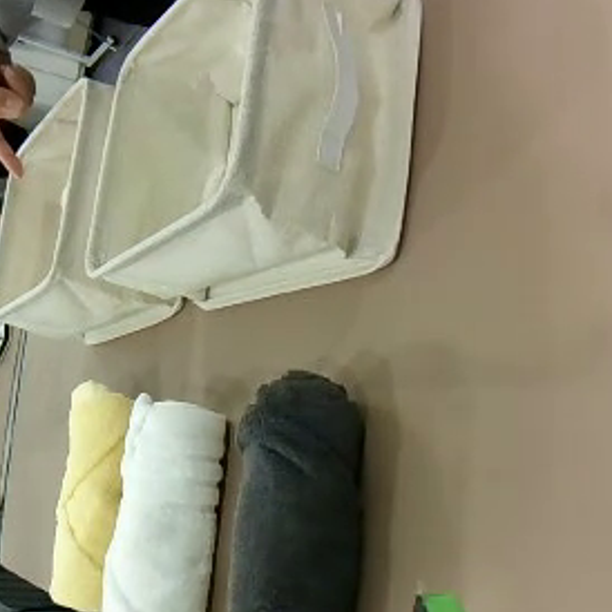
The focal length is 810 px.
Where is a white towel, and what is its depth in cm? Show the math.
Location: (164, 539)
Edge pixels: (118, 524), (215, 538)
Span in pixels = √((215 − 118)² + (538 − 524)²) = 98 px
Physical span ≈ 7.8 cm
Distance = focal length × physical span ÷ span in pixels = 810 × 7.8 ÷ 98 = 64.5 cm
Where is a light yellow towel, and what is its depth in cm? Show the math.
Location: (90, 499)
Edge pixels: (74, 608), (104, 387)
Span in pixels = √((104 − 74)² + (608 − 387)²) = 223 px
Physical span ≈ 22.0 cm
Distance = focal length × physical span ÷ span in pixels = 810 × 22.0 ÷ 223 = 79.9 cm
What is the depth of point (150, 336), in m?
0.850
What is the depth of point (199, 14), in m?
0.625
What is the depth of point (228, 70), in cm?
69.5
